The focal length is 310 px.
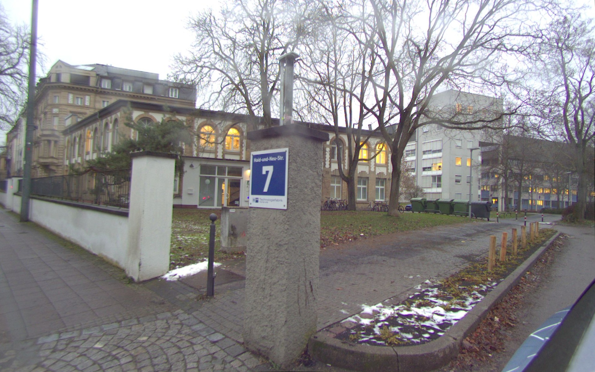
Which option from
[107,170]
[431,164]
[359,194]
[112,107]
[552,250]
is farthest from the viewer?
[431,164]

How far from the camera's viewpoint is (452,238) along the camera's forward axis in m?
9.68

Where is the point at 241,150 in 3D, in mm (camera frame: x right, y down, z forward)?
(-4496, -2603, 26413)

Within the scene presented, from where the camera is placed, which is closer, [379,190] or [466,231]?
[466,231]

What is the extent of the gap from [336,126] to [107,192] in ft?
63.0

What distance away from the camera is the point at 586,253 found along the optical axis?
895cm

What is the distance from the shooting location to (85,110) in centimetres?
4597

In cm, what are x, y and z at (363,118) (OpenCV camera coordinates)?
(494, -430, 2163)

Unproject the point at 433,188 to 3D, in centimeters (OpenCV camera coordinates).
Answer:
(2557, 98, 5608)

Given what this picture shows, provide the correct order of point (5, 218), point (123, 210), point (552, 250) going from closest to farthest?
1. point (123, 210)
2. point (552, 250)
3. point (5, 218)

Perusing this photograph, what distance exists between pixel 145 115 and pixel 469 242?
23468 millimetres

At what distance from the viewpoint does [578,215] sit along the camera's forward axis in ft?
70.2

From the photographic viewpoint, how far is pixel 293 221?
505 inches

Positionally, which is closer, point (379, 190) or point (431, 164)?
point (379, 190)

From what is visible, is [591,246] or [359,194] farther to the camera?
[359,194]

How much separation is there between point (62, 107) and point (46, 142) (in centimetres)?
542

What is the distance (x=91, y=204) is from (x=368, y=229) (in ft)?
27.5

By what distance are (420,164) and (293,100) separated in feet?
200

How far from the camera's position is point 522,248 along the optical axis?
8.31 m

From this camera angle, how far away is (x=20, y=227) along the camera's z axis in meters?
10.6

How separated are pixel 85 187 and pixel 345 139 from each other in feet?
80.8

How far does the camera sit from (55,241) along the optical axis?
7921 millimetres

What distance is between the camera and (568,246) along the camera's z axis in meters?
10.2
